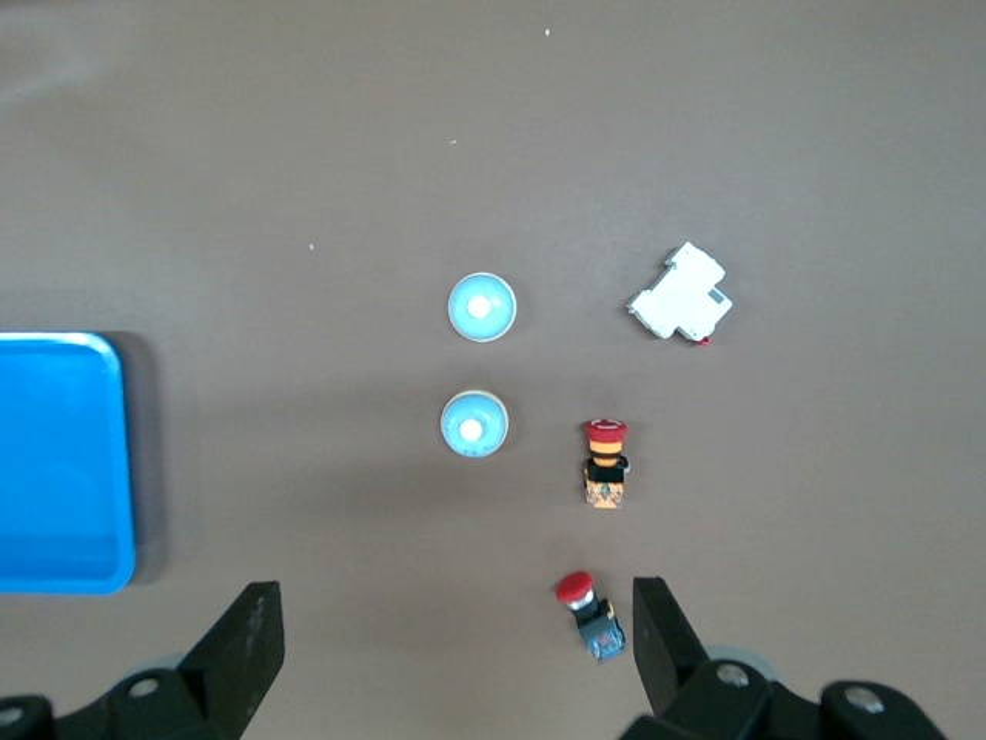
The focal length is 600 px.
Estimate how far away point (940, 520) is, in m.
0.553
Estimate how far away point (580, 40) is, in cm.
53.4
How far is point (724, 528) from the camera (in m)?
0.570
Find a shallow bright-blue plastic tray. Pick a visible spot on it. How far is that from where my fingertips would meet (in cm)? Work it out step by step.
Where the fingertips would meet: at (457, 589), depth: about 16.4 cm
Shallow bright-blue plastic tray: at (67, 517), depth: about 61.5 cm
Ahead = object depth - fingertip depth = 61.5 - 16.4 = 45.1 cm
Right of the fingertips: about -43.7 cm
Down from the fingertips: about 9.1 cm
Distance = sqrt(ahead^2 + right^2 + down^2) = sqrt(45.1^2 + (-43.7)^2 + 9.1^2) = 63.5 cm
